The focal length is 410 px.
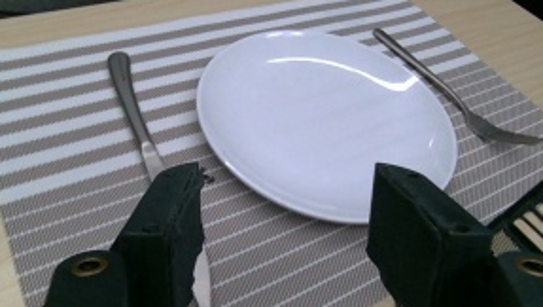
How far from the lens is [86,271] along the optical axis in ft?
0.22

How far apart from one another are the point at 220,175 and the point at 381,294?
0.13 meters

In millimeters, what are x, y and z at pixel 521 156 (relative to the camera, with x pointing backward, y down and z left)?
(-351, 3, -208)

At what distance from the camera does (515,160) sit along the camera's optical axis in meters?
0.35

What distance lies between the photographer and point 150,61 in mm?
346

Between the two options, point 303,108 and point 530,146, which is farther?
point 530,146

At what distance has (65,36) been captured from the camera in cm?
34.9

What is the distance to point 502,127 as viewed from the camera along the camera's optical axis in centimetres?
37.1

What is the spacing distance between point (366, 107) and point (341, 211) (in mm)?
119

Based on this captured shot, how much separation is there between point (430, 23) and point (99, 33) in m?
0.34

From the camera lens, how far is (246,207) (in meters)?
0.27

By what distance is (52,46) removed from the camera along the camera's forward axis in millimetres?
338

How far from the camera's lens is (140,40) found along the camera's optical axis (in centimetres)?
36.2

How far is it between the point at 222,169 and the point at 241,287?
0.281ft

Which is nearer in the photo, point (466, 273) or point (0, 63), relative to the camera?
point (466, 273)

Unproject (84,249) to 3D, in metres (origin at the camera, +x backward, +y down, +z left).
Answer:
(-0.230, 0.055, 0.109)

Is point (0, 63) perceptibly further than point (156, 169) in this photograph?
Yes

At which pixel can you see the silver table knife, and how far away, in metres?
(133, 112), 0.296 metres
